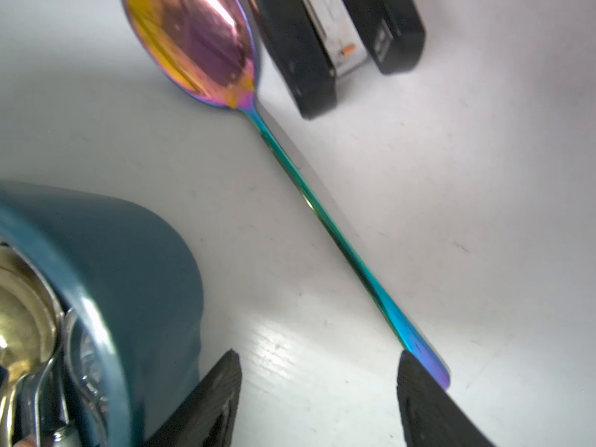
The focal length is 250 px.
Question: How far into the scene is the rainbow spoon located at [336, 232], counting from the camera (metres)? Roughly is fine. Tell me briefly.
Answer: The depth is 0.11 meters.

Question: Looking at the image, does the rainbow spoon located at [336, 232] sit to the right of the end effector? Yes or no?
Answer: yes

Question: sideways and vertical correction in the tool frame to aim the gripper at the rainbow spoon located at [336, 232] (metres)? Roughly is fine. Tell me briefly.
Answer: It's 0.01 meters right and 0.03 meters up.

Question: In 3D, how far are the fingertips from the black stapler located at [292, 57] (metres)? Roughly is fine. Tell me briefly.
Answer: Estimated at 0.10 meters.

